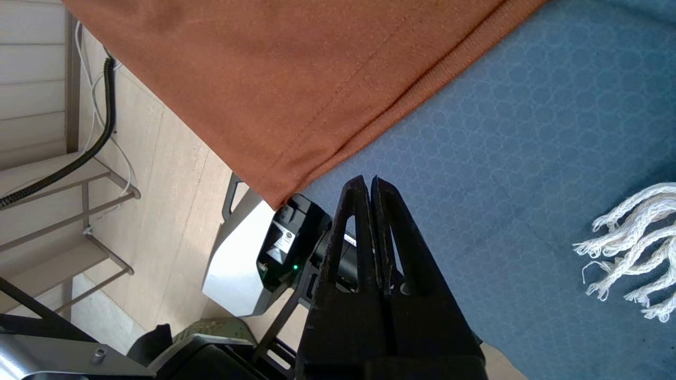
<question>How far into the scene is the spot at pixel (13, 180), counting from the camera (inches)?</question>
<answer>46.6 in.</answer>
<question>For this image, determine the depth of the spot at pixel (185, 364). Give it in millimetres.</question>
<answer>373 mm.</answer>
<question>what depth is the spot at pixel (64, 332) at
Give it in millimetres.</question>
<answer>311 mm.</answer>
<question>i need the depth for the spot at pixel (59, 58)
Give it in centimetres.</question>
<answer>124.6 cm.</answer>
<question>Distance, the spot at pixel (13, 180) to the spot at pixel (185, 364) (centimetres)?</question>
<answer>129.3 cm.</answer>
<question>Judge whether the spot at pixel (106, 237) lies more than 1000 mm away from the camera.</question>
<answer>Yes.</answer>
